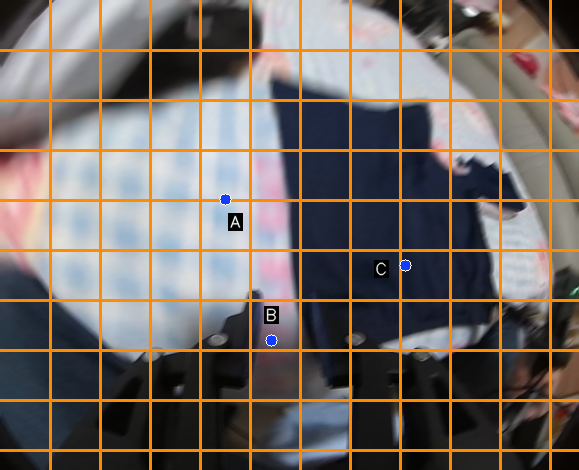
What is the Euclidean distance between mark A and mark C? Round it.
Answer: about 6 inches
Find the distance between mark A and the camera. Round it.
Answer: about 5 inches
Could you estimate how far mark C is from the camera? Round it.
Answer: about 7 inches
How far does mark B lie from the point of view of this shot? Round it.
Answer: about 5 inches
